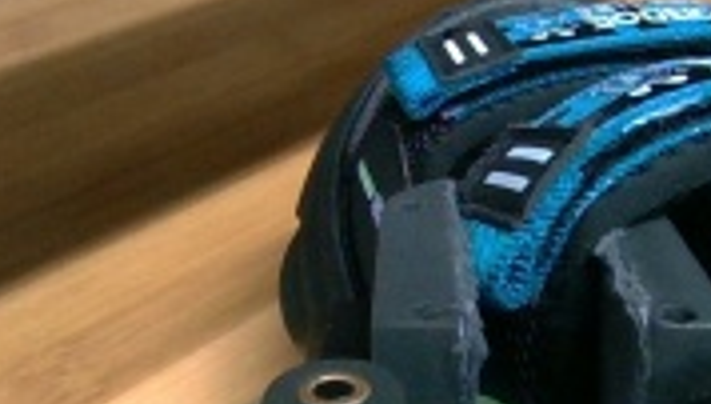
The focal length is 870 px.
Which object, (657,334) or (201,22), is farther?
(201,22)

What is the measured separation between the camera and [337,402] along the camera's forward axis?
7.0 centimetres

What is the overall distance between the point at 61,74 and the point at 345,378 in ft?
0.819

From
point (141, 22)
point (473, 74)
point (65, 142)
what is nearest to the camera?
point (473, 74)

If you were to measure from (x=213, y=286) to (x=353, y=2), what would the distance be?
150 mm

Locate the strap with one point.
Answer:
(633, 126)

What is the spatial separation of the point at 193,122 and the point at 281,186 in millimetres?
42

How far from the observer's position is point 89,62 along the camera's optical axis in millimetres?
302

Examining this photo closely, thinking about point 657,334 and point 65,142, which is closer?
point 657,334

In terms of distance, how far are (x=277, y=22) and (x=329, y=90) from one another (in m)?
0.046

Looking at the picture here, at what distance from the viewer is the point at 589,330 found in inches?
3.36

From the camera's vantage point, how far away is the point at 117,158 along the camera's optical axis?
0.867ft

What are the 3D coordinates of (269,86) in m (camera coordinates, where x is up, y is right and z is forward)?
(0.039, -0.028, 0.293)

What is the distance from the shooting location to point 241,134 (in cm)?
27.3

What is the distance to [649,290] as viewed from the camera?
0.076 m

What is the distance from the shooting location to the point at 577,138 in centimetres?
8.8

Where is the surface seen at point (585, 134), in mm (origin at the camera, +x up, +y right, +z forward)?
(7, 24, 88)

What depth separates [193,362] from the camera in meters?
0.205
